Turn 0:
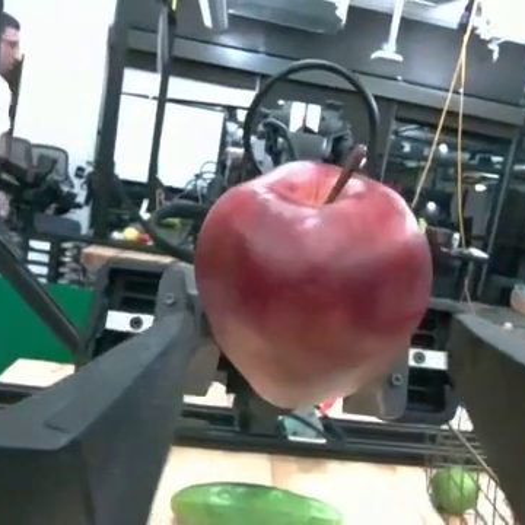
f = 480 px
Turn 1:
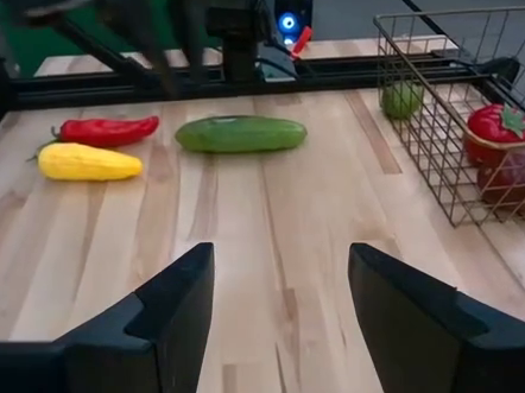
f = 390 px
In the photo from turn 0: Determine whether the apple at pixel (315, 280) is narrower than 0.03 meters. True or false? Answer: false
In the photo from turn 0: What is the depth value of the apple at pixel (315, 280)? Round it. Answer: Around 0.11 meters.
